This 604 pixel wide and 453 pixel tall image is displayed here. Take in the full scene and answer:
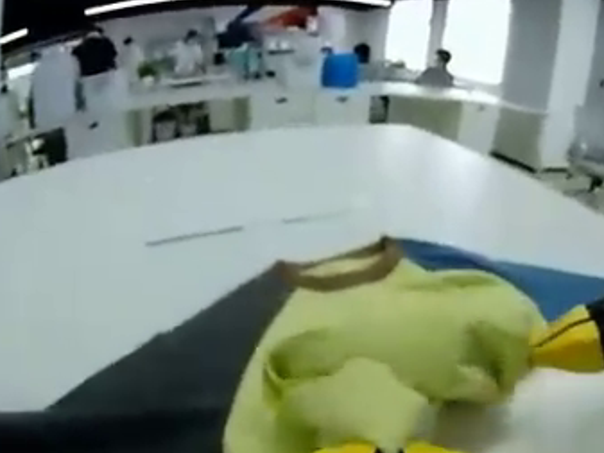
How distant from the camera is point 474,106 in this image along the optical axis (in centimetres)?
272.2

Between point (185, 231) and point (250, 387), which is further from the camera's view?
point (185, 231)

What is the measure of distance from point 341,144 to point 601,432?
802mm

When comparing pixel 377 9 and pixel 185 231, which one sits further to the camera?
pixel 377 9

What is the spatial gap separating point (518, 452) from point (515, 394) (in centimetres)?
5.2

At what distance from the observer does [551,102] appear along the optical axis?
128.62 inches

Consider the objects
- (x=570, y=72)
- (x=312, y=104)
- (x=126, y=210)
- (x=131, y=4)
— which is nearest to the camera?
(x=126, y=210)

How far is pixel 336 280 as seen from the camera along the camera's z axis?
1.161 feet

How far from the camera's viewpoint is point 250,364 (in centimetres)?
26.2

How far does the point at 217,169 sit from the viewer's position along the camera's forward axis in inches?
28.20

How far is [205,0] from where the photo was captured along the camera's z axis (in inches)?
216.42

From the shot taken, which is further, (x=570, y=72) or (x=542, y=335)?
(x=570, y=72)

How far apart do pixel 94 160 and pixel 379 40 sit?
6.452 meters

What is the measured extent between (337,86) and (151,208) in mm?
2271

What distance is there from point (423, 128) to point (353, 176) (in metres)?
2.807

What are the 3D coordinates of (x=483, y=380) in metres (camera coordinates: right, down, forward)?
(0.103, 0.088, 0.188)

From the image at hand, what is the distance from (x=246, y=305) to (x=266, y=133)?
75.3 cm

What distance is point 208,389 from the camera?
0.792ft

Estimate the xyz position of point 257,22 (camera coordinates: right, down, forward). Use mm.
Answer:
(-909, -3413, 5724)

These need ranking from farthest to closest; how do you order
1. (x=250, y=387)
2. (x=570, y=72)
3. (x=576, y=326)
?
(x=570, y=72)
(x=250, y=387)
(x=576, y=326)

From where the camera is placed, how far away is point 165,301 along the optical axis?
34.1cm

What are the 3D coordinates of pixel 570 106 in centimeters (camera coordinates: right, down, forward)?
(286.7, -148.4, 333.3)

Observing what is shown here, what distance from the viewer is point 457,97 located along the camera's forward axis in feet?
8.922
